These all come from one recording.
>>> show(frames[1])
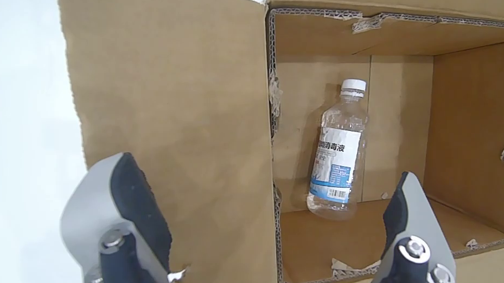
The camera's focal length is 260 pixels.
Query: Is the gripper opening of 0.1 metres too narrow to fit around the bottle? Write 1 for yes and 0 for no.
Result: 0
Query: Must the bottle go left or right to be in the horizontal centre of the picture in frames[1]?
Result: Left
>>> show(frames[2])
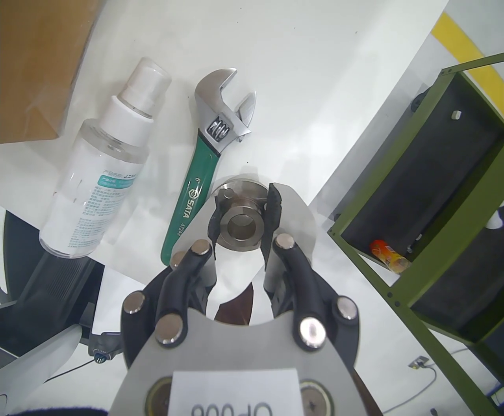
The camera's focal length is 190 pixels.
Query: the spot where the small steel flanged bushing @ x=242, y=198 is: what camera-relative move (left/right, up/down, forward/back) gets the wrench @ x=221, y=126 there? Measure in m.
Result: 0.014 metres right, 0.048 metres down, 0.001 metres back
